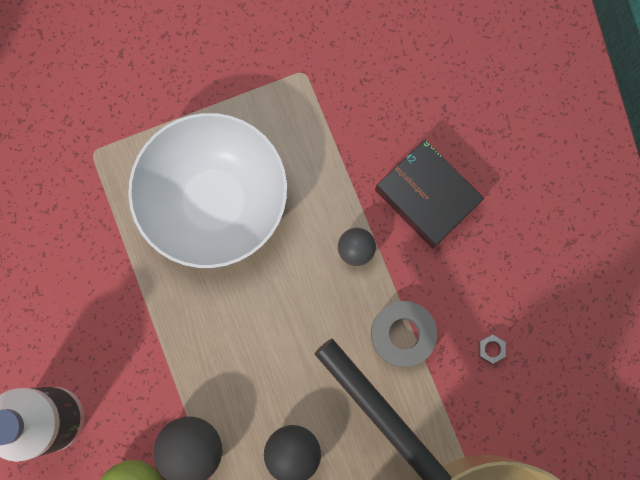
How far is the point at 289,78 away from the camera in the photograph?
92.0 centimetres

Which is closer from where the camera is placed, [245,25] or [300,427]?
[300,427]

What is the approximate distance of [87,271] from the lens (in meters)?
0.886

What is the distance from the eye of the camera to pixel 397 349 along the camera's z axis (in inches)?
33.67

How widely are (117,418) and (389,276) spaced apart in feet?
1.039

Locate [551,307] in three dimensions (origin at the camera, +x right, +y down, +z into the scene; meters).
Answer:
(0.243, 0.071, 0.882)

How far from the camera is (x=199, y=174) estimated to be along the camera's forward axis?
2.950 feet

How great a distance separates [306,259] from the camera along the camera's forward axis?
88.9 cm

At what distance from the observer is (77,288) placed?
2.899 feet

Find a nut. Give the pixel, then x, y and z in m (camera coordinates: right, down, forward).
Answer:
(500, 349), at (0.185, 0.112, 0.864)

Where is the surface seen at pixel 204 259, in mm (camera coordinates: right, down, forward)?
(-118, 20, 856)

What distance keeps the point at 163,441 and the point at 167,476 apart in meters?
0.034

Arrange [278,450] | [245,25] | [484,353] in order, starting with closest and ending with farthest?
[278,450], [484,353], [245,25]

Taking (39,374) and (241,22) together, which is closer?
(39,374)

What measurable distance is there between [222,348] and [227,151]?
20.8cm

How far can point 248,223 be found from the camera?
0.887 meters

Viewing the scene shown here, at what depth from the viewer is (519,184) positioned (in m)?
0.903

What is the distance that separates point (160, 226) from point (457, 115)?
340mm
